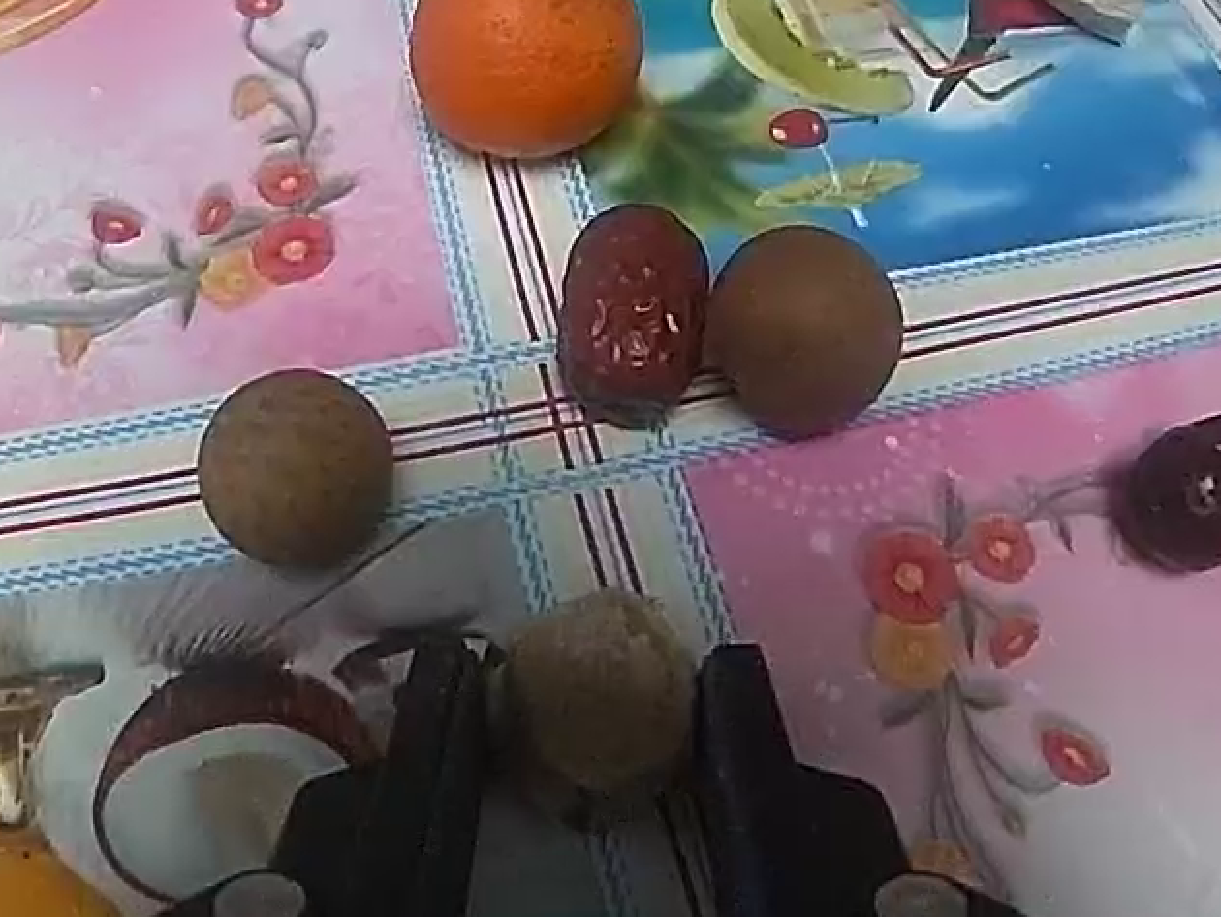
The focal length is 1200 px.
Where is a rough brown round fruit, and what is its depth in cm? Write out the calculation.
Location: (801, 311)
Endpoints: (740, 250), (866, 407)
Size in pixels = √((866 − 740)² + (407 − 250)²) = 201 px
Real size ≈ 2.4 cm
Depth = focal length × real size ÷ size in pixels = 1200 × 2.4 ÷ 201 = 14.3 cm
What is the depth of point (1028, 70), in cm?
19.4
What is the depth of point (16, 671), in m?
0.13
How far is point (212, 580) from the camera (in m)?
0.14
